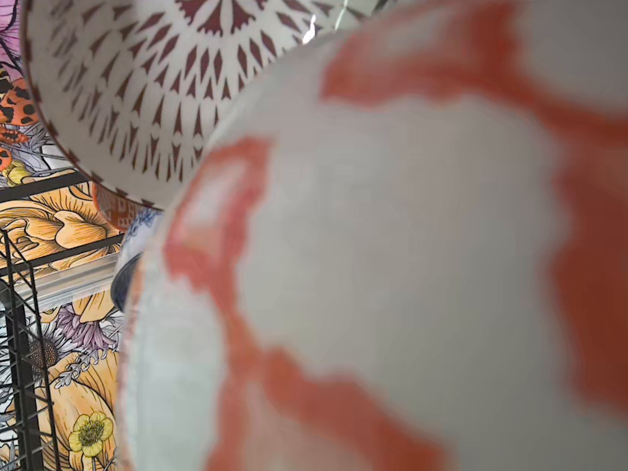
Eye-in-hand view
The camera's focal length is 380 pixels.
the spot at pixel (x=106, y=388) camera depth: 0.549 m
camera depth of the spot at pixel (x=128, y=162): 0.117 m
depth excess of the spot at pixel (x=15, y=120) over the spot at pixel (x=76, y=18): 0.208 m
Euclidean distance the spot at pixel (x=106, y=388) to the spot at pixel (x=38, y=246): 0.238 m
